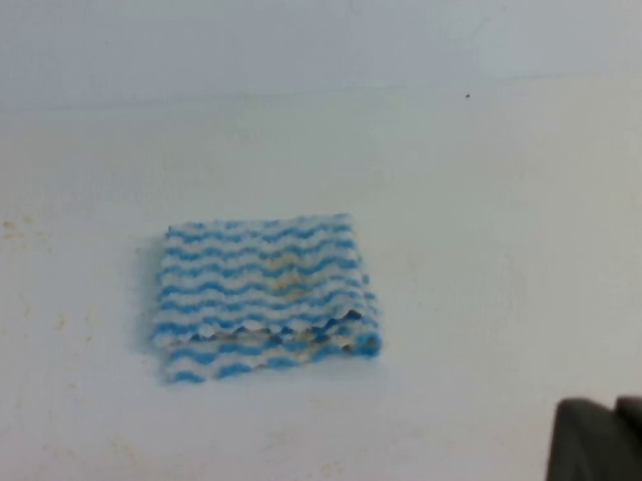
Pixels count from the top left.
Which one is closer up, the whole cloth near (265, 295) or the point at (94, 151)? the whole cloth near (265, 295)
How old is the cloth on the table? I can't tell the cloth's age from this photo.
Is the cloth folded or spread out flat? Folded
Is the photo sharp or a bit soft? The photo is a bit soft, with fine details slightly blurred.
Range to the point at (319, 282)? A rough figure will do. Say it as you would aloud. forty centimetres
